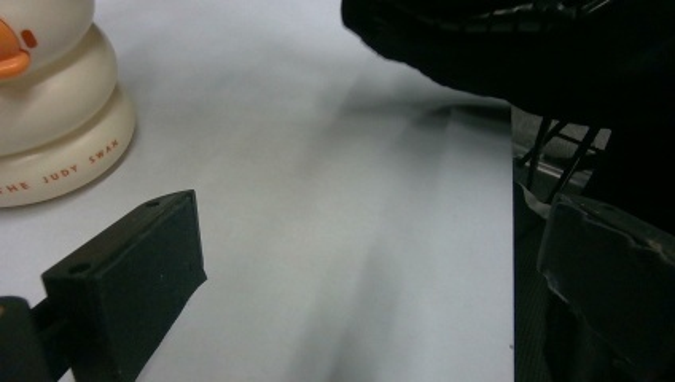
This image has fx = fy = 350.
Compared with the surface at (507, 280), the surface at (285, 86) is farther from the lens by 2.9 inches.
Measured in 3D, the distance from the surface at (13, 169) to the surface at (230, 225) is 3.7 inches.
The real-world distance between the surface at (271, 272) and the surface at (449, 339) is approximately 3.6 inches.
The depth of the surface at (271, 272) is 6.7 inches.
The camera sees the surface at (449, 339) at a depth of 6.5 inches.
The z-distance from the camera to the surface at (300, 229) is 7.5 inches.
